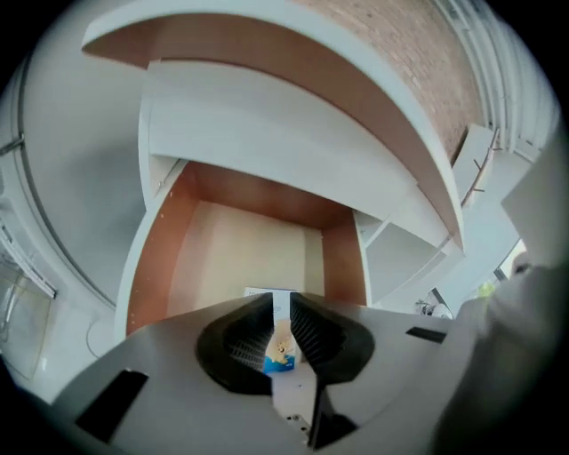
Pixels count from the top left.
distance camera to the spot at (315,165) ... 12.0 centimetres
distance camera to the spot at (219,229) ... 21.7 centimetres
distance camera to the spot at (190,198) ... 18.9 centimetres
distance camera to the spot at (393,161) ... 11.8 centimetres
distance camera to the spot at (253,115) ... 8.4 centimetres
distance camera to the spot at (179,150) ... 9.1 centimetres
